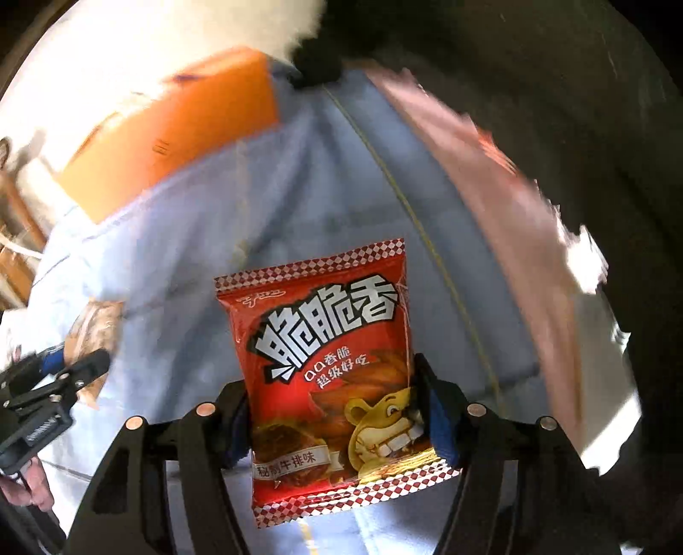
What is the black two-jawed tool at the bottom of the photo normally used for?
Gripping and picking up objects.
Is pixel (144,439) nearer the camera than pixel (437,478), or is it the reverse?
Pixel (144,439)
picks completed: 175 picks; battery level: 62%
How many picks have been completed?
175 picks have been completed.
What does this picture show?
A black gripper is holding a shiny printed packet above a bluish cloth-covered surface, with other items blurred in the background.
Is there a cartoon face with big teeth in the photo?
Yes, there is a cartoon face with big teeth.
